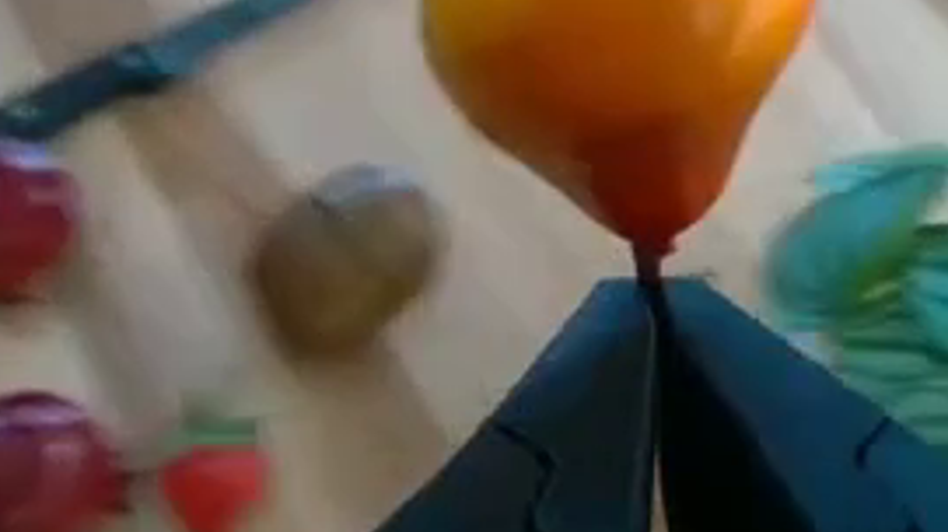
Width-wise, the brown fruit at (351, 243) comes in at 0.062 m.
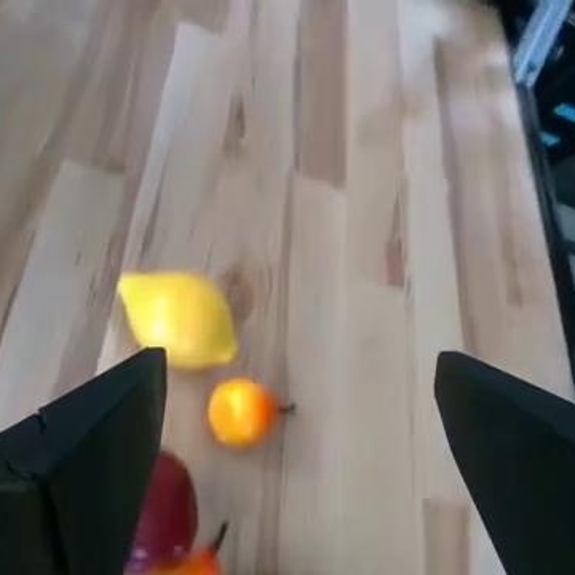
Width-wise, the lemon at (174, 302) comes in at 0.048 m.
